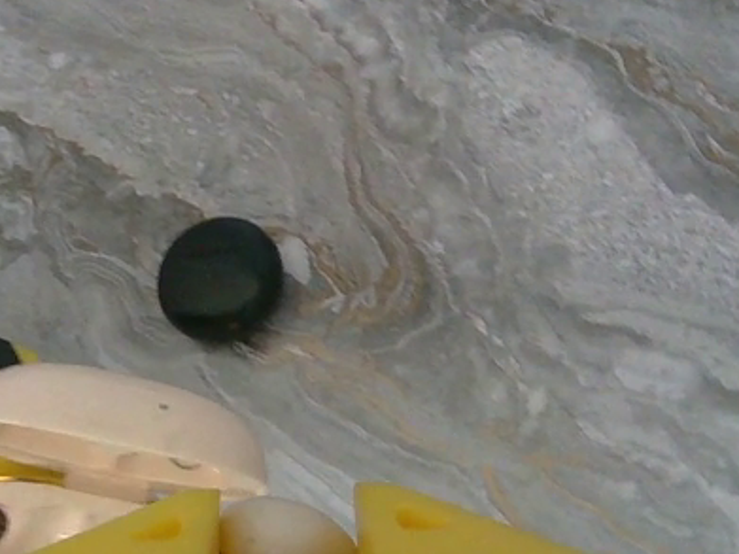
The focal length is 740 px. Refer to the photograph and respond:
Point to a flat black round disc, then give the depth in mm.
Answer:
[220,278], 268 mm

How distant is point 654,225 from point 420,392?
0.099m

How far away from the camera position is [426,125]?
0.301 metres

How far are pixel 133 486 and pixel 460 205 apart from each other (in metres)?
0.188

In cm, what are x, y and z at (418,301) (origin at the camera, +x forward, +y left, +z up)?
(27.2, -1.7, -0.9)

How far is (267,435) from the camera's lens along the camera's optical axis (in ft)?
0.863

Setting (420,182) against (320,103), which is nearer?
(420,182)

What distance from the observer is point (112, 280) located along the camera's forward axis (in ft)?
0.985

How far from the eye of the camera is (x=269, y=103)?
1.054ft

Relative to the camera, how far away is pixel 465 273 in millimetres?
273

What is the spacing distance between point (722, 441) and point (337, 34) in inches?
8.62

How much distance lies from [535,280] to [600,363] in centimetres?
3.5

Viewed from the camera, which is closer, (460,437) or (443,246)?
(460,437)

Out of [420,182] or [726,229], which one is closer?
[726,229]

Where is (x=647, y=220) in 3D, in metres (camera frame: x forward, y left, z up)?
(0.268, -0.096, 0.020)

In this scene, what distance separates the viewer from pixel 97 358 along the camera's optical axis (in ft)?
0.943

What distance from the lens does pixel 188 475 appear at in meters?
0.122

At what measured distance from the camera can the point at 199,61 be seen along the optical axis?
0.339 meters

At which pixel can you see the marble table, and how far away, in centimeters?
(583, 169), 28.0 centimeters
